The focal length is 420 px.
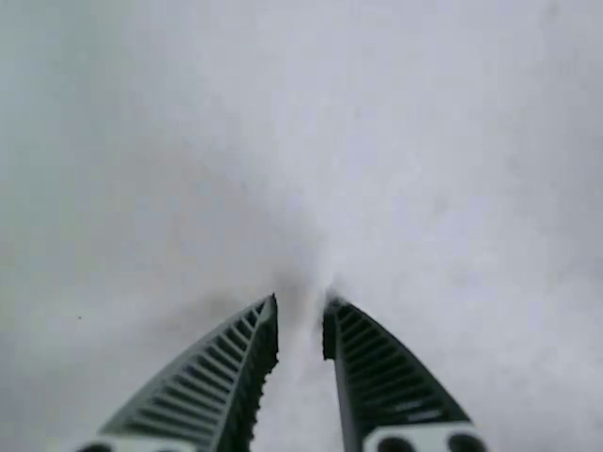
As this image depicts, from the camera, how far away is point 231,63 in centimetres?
13.6

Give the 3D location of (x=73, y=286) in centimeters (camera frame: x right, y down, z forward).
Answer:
(-7.4, 1.9, 13.8)

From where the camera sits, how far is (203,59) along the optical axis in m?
0.136

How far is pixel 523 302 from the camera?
0.139m

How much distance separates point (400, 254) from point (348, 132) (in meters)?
0.043

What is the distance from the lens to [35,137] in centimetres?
13.7

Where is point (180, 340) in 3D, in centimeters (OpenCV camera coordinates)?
(-4.0, 3.7, 13.8)

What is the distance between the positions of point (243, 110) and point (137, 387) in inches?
3.79

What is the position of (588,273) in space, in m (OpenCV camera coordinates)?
(0.093, 0.015, 0.139)

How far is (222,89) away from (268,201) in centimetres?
3.9

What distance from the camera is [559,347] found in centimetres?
14.0

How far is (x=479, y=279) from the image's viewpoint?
5.47 inches

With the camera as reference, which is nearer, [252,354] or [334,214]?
[252,354]

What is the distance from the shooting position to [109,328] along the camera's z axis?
13.8cm

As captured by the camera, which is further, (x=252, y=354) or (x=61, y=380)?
(x=61, y=380)

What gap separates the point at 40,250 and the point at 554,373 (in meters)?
0.172

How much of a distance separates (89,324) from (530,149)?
0.504 feet

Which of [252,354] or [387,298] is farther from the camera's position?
[387,298]

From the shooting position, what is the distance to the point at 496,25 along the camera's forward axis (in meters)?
0.137

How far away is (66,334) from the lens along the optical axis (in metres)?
0.138

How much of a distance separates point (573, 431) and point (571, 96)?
110 mm
